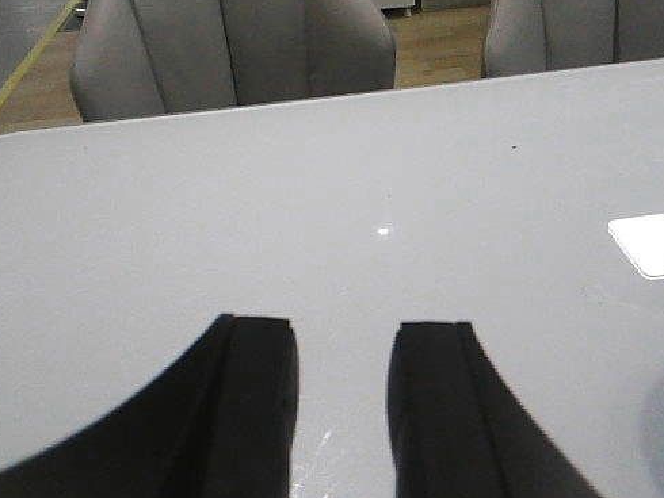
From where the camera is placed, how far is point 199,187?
0.707m

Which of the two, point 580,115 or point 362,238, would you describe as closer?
point 362,238

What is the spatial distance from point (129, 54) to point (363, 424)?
75.3 centimetres

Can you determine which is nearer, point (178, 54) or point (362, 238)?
point (362, 238)

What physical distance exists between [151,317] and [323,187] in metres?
0.228

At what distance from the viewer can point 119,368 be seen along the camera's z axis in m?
0.508

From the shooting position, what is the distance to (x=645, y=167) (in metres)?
0.667

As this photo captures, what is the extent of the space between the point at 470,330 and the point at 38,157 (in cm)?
77.4

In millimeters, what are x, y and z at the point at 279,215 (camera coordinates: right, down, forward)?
(-51, -33, 651)

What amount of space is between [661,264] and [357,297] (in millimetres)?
254

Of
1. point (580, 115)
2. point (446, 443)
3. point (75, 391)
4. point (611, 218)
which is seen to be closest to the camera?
point (446, 443)

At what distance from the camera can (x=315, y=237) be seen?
0.619 meters

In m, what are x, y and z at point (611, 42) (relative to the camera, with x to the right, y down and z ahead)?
(0.443, -0.327, 1.031)

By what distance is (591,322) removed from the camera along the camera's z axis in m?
0.504

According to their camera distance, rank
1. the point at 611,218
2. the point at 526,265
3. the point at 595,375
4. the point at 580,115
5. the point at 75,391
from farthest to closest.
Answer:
the point at 580,115 > the point at 611,218 > the point at 526,265 > the point at 75,391 > the point at 595,375

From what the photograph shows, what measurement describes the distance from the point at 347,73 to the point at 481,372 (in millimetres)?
984

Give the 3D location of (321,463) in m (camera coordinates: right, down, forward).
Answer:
(-0.006, 0.135, 0.428)

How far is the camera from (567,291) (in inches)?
20.98

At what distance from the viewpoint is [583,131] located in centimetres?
73.4

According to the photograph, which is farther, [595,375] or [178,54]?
[178,54]

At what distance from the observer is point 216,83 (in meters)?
1.083

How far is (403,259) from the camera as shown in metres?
0.583

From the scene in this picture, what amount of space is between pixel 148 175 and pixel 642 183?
515 millimetres
